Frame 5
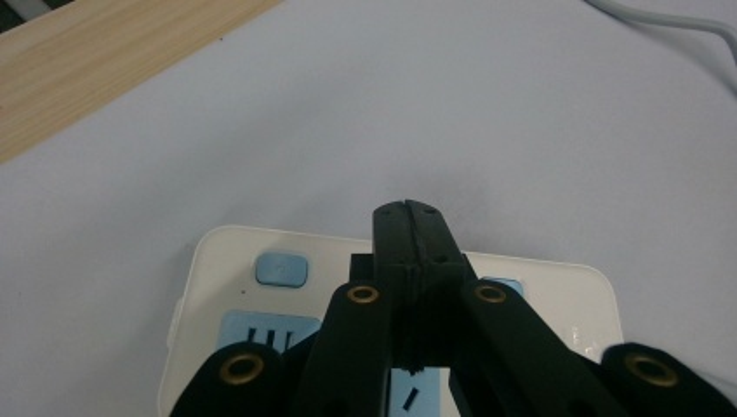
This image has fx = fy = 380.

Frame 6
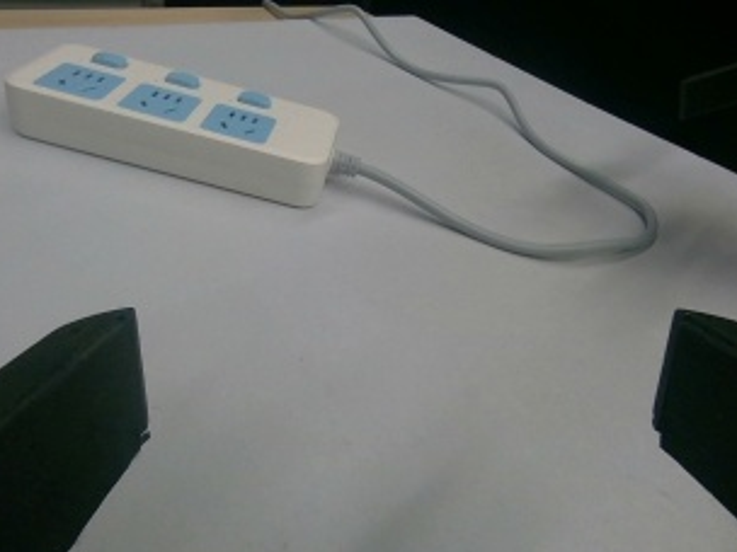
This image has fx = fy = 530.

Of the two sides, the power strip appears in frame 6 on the left.
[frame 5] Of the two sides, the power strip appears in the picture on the right.
